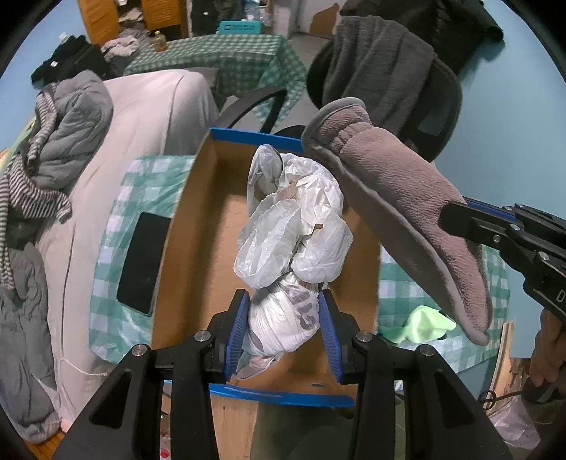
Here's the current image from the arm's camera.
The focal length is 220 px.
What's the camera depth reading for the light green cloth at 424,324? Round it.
It's roughly 11 in from the lens.

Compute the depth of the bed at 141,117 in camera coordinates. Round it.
About 26 in from the camera.

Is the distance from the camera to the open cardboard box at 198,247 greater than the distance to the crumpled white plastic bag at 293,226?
yes

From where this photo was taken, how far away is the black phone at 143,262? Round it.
Somewhere near 12 in.

